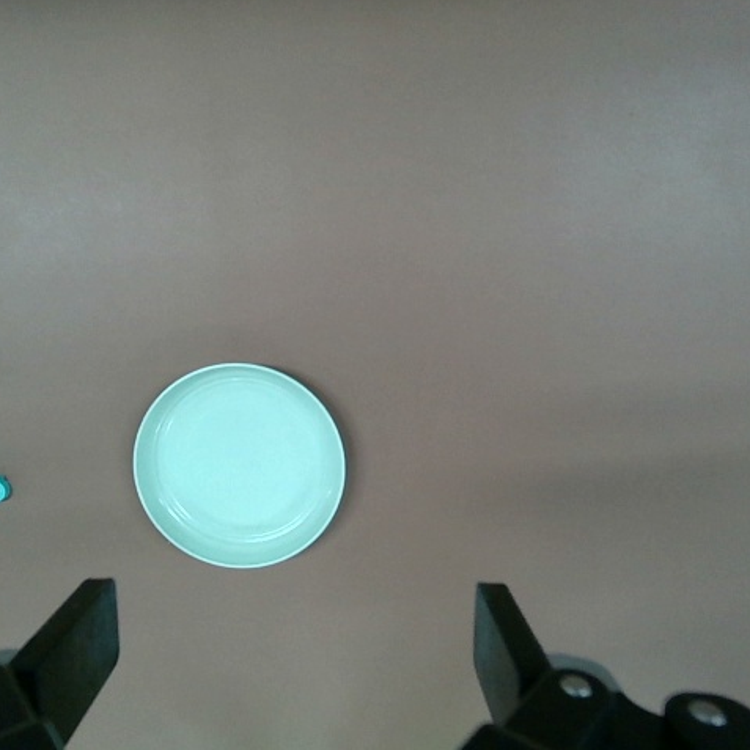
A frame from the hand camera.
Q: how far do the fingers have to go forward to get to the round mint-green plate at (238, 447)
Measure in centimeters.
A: 41.6 centimeters.
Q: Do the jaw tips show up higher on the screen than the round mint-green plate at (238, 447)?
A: No.
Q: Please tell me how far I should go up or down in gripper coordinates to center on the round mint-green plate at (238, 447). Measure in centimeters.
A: Down: 5.8 centimeters.
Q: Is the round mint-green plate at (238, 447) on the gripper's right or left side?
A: Left.
